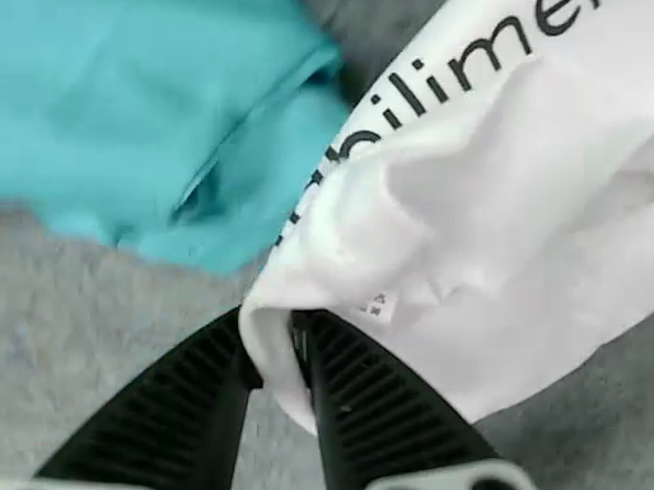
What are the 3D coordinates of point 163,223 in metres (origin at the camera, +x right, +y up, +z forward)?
(-0.048, 0.006, 0.169)

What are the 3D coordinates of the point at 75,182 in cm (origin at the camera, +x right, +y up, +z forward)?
(-6.7, 1.7, 15.1)

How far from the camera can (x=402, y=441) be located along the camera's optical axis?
0.295 feet

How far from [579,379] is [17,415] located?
246 mm

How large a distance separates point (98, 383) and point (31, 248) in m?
0.067

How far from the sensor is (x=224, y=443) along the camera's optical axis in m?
0.099

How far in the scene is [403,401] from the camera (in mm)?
98

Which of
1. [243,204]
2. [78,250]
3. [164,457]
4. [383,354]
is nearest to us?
[164,457]

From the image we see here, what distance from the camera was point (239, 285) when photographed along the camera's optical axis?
0.763 feet

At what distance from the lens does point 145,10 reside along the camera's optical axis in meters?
0.153

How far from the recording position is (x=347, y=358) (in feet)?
0.363

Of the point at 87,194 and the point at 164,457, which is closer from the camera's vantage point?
the point at 164,457

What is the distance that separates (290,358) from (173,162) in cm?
6.4

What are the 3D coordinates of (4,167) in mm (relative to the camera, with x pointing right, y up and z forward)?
(-86, 21, 150)

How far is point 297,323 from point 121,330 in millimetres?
137

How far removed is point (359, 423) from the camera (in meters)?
0.094

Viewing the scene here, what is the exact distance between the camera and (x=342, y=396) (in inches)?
3.97

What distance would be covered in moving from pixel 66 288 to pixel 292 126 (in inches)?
4.93

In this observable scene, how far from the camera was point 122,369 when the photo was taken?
0.811 ft

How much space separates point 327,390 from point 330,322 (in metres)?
0.024

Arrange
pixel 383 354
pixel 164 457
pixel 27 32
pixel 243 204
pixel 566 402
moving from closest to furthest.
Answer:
pixel 164 457 < pixel 383 354 < pixel 27 32 < pixel 243 204 < pixel 566 402

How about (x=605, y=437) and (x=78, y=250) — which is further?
(x=605, y=437)

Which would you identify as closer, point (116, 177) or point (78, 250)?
point (116, 177)
